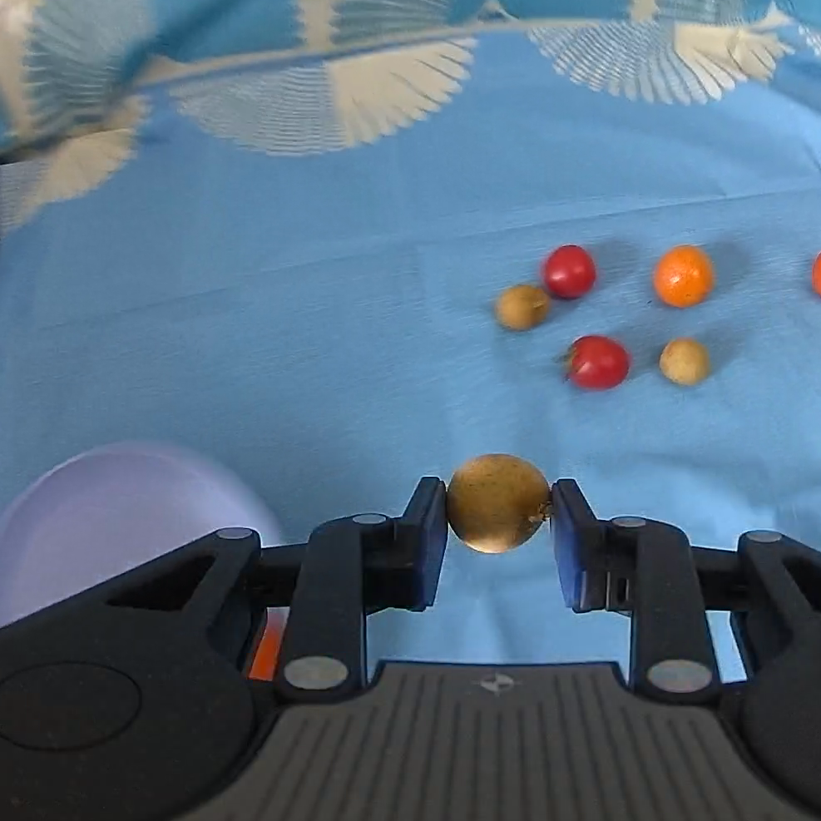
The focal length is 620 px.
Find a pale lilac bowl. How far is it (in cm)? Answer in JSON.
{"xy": [104, 521], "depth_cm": 26.9}
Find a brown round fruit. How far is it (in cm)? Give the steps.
Pixel: (497, 502)
Opposite edges: (499, 454), (499, 553)
Apparent size = 553 - 454 = 99 px
Real size ≈ 2.3 cm
Distance = focal length · real size / apparent size = 620 · 2.3 / 99 = 14.4 cm
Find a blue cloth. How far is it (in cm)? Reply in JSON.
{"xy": [270, 328], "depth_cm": 35.0}
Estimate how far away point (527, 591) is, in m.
0.272
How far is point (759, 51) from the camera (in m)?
0.494
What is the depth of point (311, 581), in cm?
8.0
